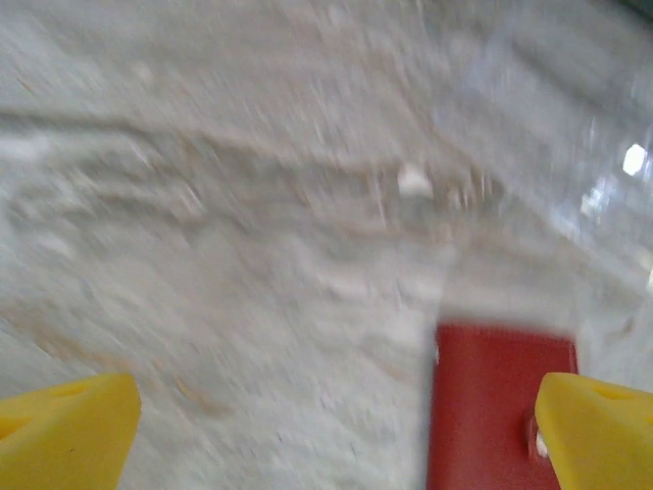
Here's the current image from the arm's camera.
The left-right offset of the card holder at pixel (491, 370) with respect to the end effector is 8cm right.
